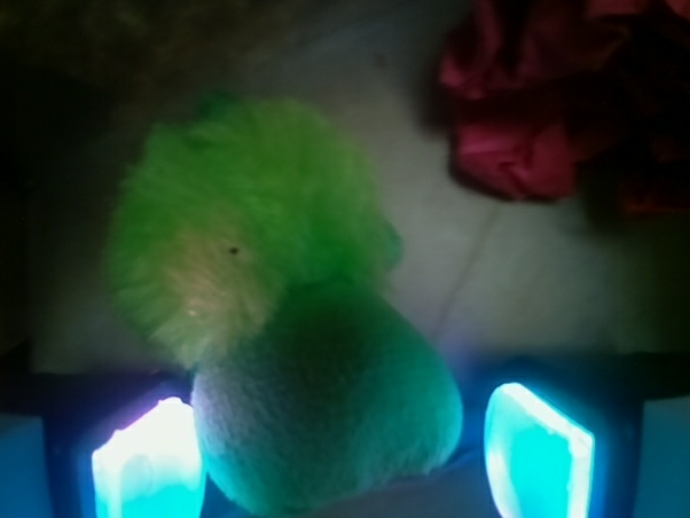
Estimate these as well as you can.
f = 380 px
> The spot at pixel column 280, row 63 — depth, in centimetres? A rough figure will do.
About 9 cm from the camera.
> Give me the depth of the spot at pixel column 56, row 202. I need it in centimetres. A rough figure will do.
Close to 9 cm.
> Please tell me the depth of the spot at pixel column 553, row 228 as seen from the camera. I need it in centimetres. A rough figure will do.
9 cm.
> What depth does the camera see the spot at pixel column 367, row 99 at, in centimetres? A rough figure will do.
The spot at pixel column 367, row 99 sits about 9 cm away.
